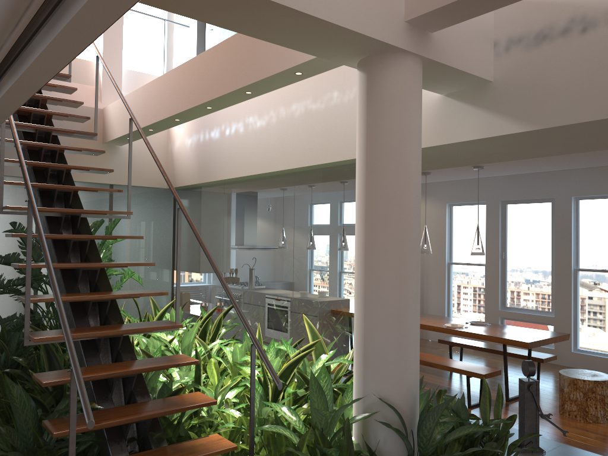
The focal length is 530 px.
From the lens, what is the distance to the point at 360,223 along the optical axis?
8.51 feet

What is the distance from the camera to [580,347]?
717cm

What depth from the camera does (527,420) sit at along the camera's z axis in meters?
3.28

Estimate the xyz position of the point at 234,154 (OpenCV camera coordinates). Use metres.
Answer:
(-0.67, -0.72, 5.09)

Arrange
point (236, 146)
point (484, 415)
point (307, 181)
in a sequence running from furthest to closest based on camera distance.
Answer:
point (236, 146) → point (307, 181) → point (484, 415)

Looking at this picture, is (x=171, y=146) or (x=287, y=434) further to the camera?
(x=171, y=146)

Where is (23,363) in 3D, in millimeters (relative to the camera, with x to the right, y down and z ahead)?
(-1940, 938, 3640)

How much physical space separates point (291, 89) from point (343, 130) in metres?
0.78

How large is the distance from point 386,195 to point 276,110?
2326 millimetres

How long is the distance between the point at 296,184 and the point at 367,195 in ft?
6.76

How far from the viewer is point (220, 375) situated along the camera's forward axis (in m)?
4.08

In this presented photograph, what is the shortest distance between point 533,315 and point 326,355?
5207 millimetres

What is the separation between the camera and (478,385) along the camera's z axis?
243 inches

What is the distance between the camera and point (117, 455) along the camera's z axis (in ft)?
7.76

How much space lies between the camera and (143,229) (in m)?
6.20

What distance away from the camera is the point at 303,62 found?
307cm

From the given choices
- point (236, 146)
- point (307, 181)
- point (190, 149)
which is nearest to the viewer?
point (307, 181)

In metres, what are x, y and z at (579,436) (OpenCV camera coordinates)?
(2.40, 1.82, 4.60)

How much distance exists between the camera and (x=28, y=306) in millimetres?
2565

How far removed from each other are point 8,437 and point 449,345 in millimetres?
5530

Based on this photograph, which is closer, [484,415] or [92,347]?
[92,347]

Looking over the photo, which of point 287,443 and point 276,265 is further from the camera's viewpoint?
point 276,265

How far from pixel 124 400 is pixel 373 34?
2.18 meters
